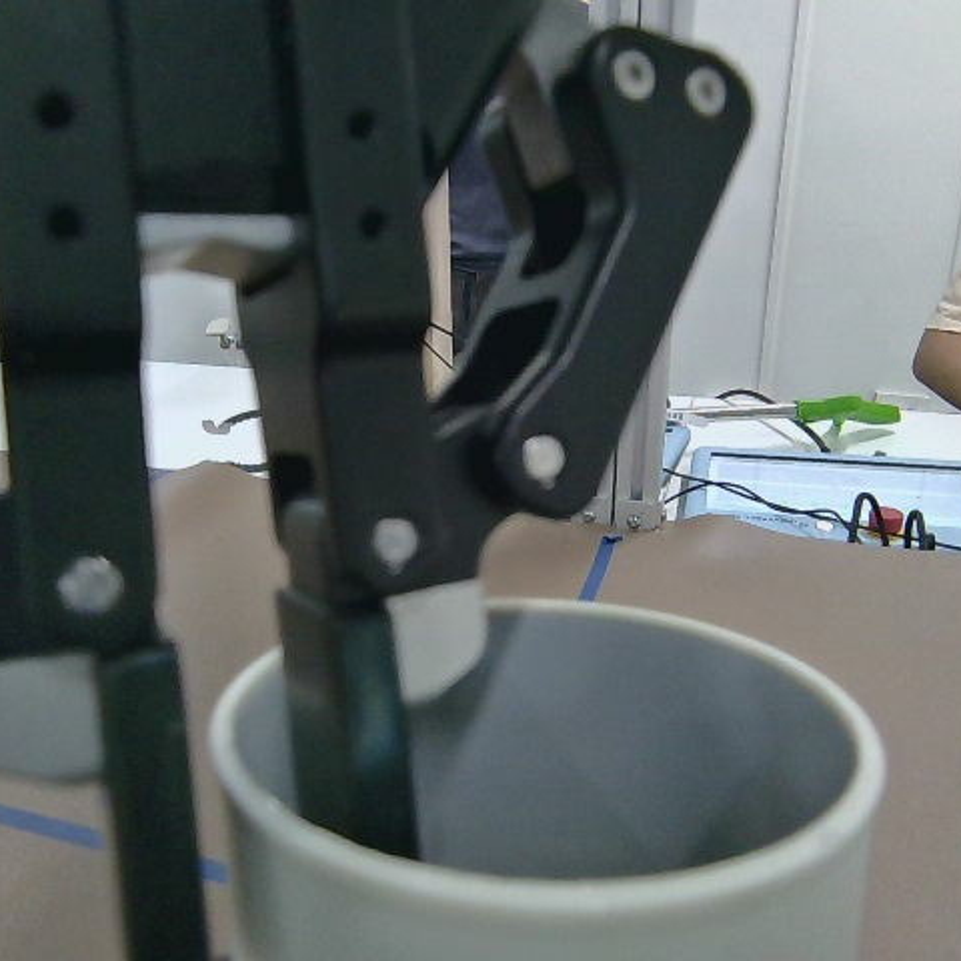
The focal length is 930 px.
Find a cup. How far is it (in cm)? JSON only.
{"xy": [645, 785], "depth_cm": 15.2}
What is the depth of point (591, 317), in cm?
11.9
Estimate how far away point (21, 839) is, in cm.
40.2
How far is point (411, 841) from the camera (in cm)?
10.9
